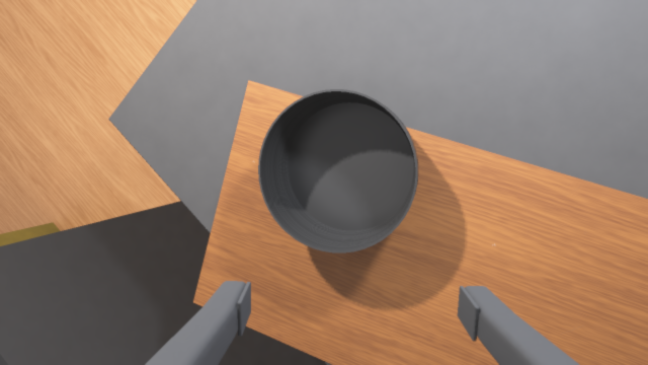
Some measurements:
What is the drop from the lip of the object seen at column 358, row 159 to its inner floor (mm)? 74
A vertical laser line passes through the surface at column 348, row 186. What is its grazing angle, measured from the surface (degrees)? 90
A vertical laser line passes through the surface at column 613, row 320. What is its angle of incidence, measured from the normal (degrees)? 0
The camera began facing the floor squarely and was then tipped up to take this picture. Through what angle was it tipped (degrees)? 17
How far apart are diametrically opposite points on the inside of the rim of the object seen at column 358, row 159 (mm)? 172
